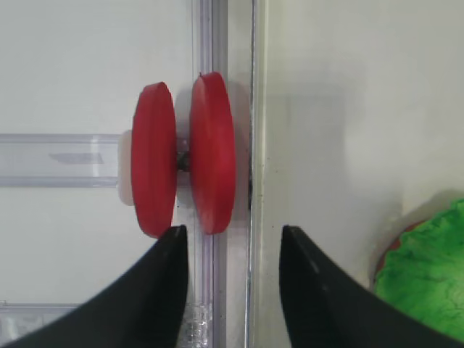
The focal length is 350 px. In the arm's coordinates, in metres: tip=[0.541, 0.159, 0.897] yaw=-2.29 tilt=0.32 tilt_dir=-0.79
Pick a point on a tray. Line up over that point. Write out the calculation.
Tray: pixel (255, 218)
Going straight down, the gripper lands at: (232, 213)
Error right in the picture ~ 0.017 m
Error up in the picture ~ -0.018 m
Picture right, in the arm's axes = (cos(yaw), sin(yaw)) = (cos(-2.29), sin(-2.29)) = (-0.659, -0.752)
Picture up, in the arm's axes = (-sin(yaw), cos(yaw)) = (0.752, -0.659)
Move = error right * picture right + error up * picture up = 0.017 * (-0.659, -0.752) + (-0.018) * (0.752, -0.659) = (-0.025, -0.001) m
Goal = tip + move = (0.541, 0.159) + (-0.025, -0.001) = (0.516, 0.158) m
Length of the move = sqrt((-0.025)**2 + (-0.001)**2) = 0.025 m
Already lined up (within 0.02 m)? 0.025 >= 0.02, so no
